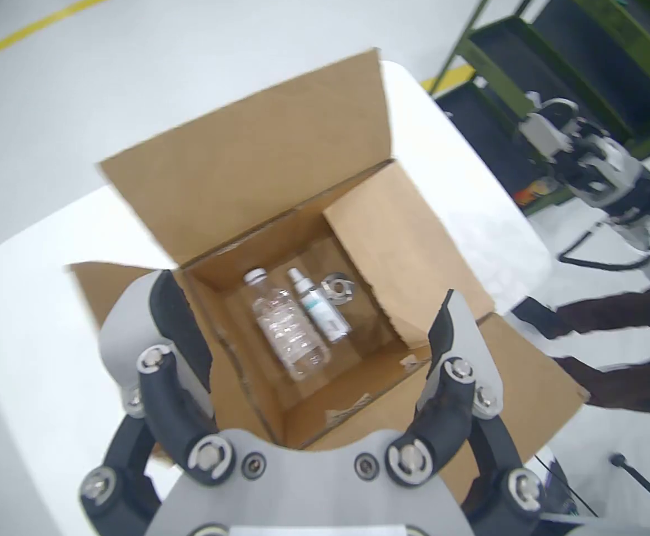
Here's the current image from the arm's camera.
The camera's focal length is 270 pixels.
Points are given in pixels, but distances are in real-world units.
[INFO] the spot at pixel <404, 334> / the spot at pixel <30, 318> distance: 23.4 in.
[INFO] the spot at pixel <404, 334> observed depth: 13.6 in.
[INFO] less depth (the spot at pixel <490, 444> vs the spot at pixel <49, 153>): The spot at pixel <490, 444>.
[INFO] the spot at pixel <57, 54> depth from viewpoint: 47.1 in.
